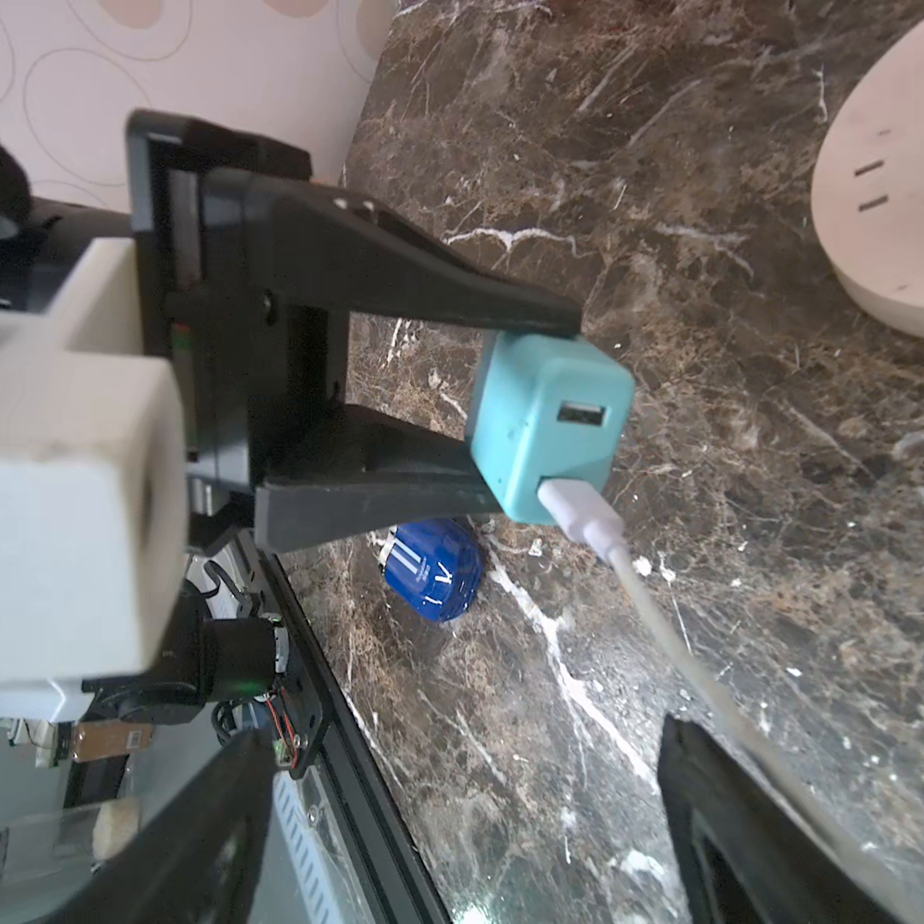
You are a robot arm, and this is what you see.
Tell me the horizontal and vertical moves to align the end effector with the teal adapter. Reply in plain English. You point straight at the teal adapter after moving 0.018 meters right and 0.048 meters up.
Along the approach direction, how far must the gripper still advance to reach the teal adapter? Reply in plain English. Along the gripper's pointing direction, the teal adapter lies ahead of the fingertips by 0.047 meters.
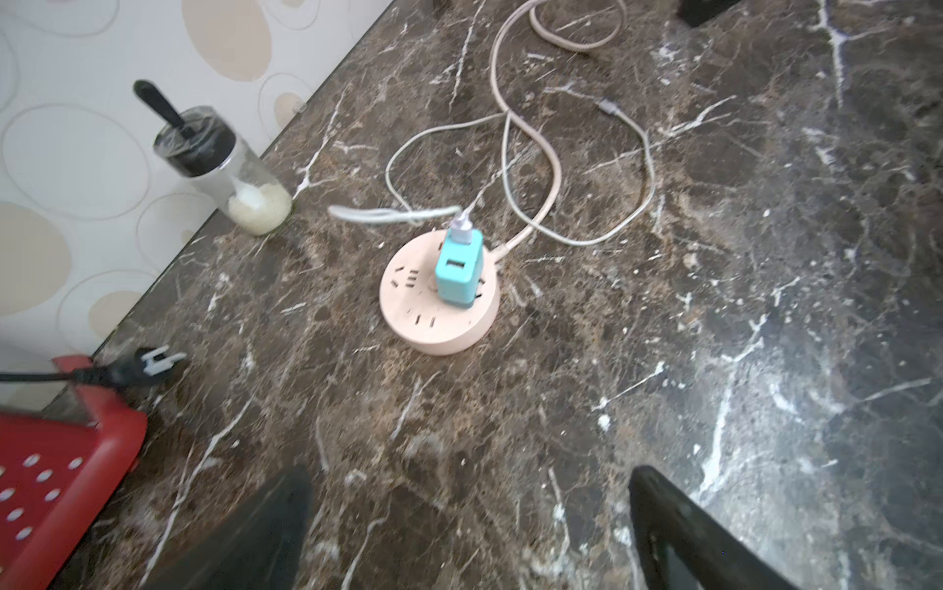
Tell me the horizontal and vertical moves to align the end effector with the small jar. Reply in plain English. You point straight at the small jar after moving 0.233 meters left and 0.054 meters up.
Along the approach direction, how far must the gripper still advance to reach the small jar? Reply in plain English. Along the gripper's pointing direction, the small jar lies ahead of the fingertips by 0.262 meters.
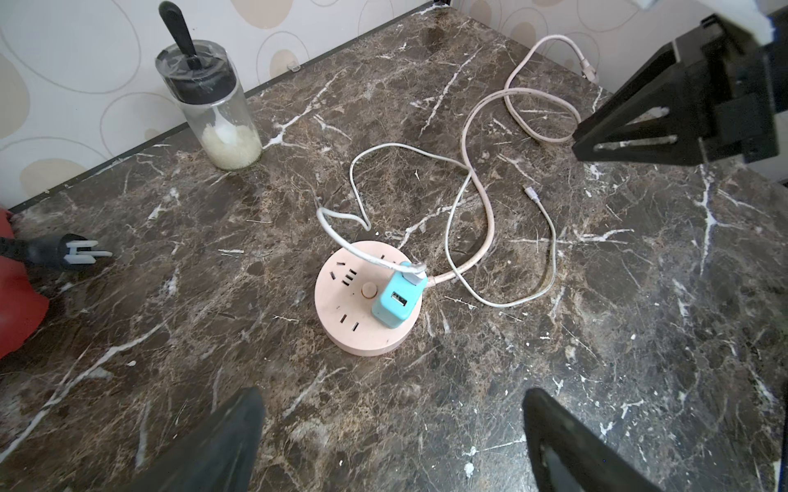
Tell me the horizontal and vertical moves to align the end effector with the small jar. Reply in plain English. You point straight at the small jar after moving 0.175 meters left and 0.093 meters up.
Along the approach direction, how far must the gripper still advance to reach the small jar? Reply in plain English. Along the gripper's pointing direction, the small jar lies ahead of the fingertips by 0.234 meters.
